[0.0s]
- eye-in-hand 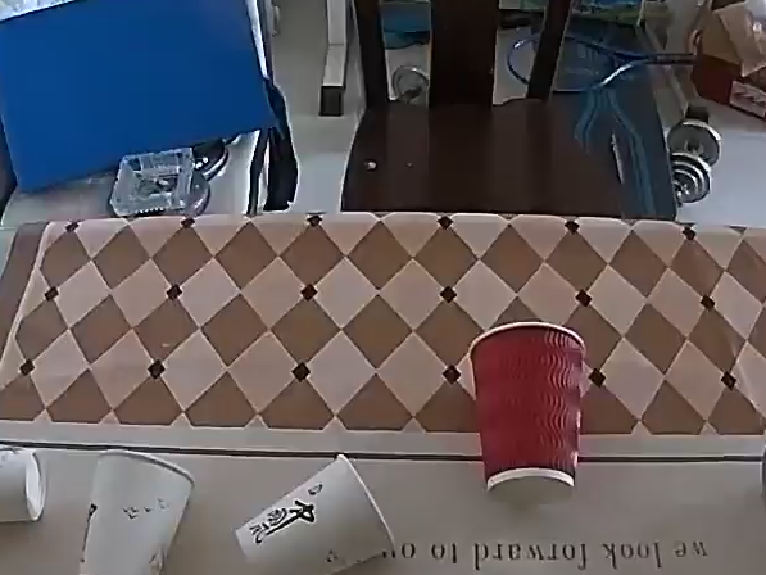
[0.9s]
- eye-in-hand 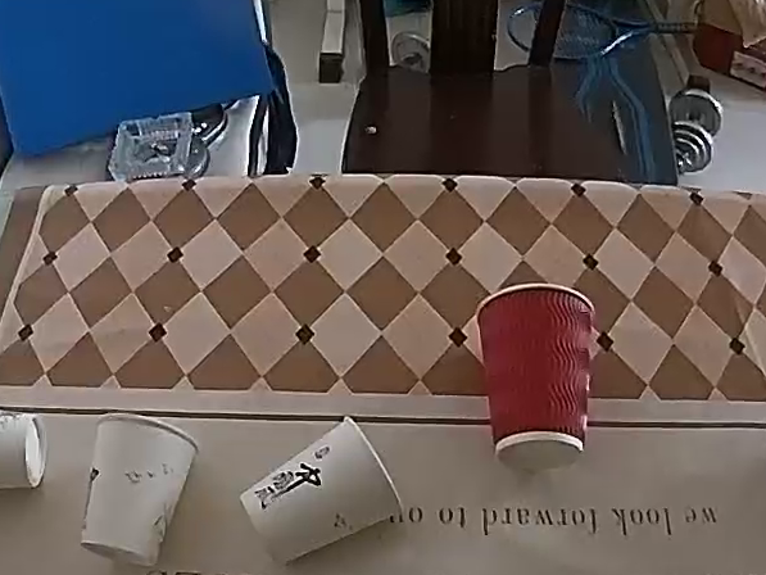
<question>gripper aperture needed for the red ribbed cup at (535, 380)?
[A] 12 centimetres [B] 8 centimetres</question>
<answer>[B]</answer>
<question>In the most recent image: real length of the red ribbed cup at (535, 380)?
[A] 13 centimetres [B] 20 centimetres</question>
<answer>[A]</answer>
